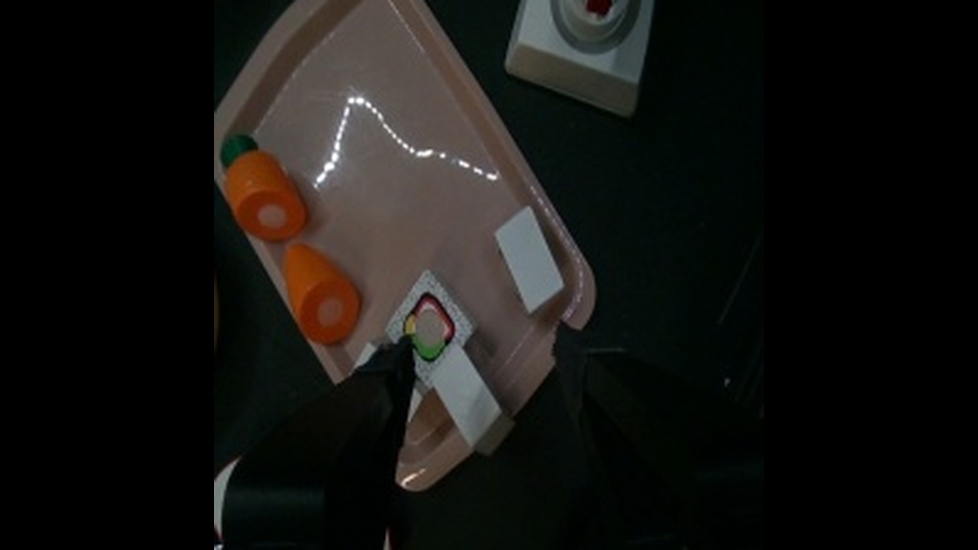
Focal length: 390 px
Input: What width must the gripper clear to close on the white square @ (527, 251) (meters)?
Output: 0.02
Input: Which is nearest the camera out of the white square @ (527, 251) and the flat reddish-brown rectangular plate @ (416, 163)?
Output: white square
